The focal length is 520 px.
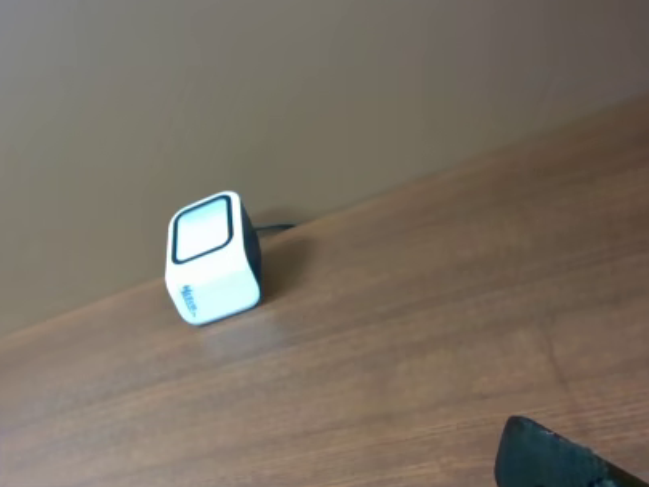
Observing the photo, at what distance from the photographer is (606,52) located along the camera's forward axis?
55.5 centimetres

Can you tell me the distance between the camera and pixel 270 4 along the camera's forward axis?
522mm

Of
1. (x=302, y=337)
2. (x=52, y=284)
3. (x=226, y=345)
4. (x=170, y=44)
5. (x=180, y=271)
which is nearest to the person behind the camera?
(x=302, y=337)

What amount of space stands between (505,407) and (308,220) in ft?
1.207

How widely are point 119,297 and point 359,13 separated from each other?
1.481ft

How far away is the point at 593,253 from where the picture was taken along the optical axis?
0.394 m

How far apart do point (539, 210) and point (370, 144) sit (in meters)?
0.198

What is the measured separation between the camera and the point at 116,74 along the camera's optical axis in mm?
549

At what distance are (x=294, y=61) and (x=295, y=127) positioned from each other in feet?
0.230

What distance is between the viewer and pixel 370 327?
0.416 m

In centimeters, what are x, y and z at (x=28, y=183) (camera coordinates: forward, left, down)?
(60.6, 37.2, -7.6)

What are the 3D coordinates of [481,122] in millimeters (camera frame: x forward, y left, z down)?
(585, -164, -129)

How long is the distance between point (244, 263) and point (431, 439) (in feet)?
0.809

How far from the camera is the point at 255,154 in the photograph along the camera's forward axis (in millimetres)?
595

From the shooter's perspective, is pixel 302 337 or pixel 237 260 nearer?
pixel 302 337

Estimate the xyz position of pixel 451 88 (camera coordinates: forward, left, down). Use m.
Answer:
(0.568, -0.129, -0.161)

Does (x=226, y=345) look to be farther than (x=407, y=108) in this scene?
No

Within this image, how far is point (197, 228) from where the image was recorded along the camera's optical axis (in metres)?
0.535

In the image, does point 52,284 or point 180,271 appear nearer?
point 180,271

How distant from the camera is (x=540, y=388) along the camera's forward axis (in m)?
0.312

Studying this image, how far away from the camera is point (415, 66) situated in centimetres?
55.6

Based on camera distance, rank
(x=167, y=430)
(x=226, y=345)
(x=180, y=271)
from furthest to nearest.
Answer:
(x=180, y=271), (x=226, y=345), (x=167, y=430)

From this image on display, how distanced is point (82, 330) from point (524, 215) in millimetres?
514
